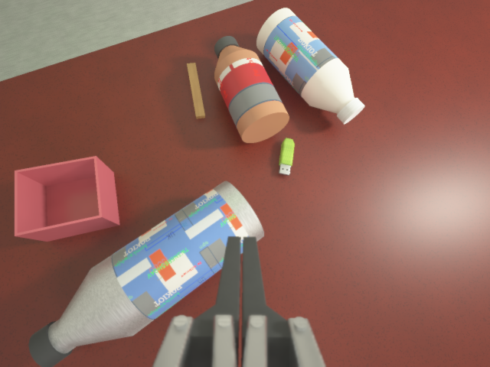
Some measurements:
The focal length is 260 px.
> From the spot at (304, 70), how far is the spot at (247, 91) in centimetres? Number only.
8.0
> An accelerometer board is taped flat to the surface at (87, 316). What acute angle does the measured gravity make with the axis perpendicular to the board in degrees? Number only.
28
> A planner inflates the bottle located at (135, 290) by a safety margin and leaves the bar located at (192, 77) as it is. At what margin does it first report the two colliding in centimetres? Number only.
10.3
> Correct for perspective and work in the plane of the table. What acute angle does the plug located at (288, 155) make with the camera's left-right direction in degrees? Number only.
80
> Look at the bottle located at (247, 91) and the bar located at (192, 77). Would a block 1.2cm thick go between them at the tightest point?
yes
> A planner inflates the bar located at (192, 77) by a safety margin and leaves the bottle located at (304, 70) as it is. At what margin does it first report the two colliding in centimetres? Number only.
8.4
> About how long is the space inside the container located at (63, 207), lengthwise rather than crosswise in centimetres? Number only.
6.6
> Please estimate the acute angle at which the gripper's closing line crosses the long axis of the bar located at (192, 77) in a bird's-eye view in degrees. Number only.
77
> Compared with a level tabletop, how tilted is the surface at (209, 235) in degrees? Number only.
10
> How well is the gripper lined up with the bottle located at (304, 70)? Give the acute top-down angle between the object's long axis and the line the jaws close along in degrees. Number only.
52
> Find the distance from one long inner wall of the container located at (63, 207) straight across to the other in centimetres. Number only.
5.7
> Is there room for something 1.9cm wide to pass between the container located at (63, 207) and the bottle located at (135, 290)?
yes
